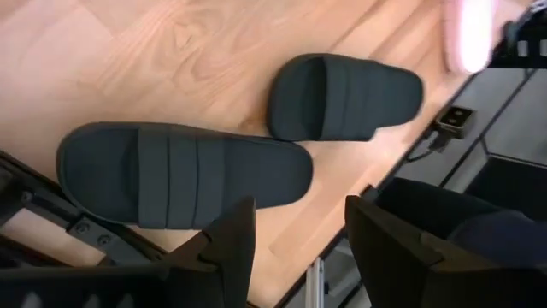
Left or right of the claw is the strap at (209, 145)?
Left, as far as I can tell.
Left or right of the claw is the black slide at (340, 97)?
Right, as far as I can tell.
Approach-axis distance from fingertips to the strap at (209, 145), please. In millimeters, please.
Around 121 millimeters to go.
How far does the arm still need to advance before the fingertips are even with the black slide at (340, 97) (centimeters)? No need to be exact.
About 19 centimeters.
